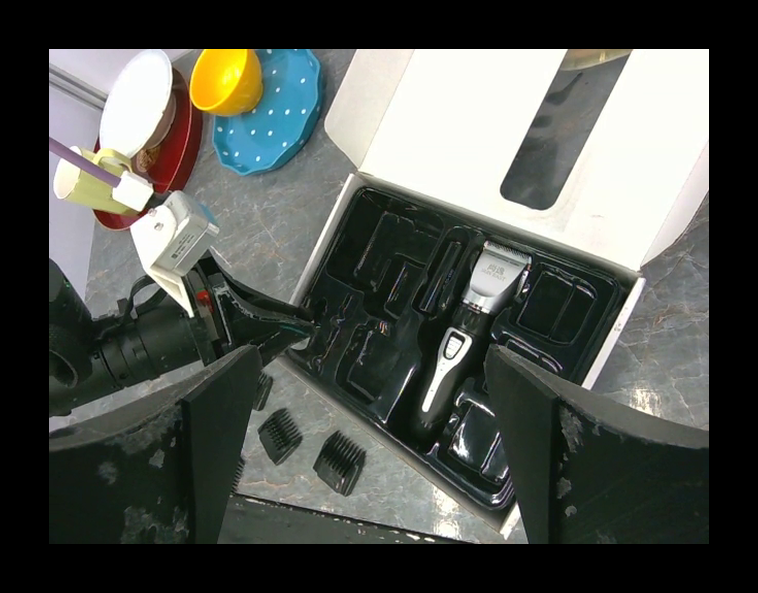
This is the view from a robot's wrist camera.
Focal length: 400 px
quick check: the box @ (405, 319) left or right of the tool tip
right
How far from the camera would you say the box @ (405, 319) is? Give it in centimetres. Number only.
35.9
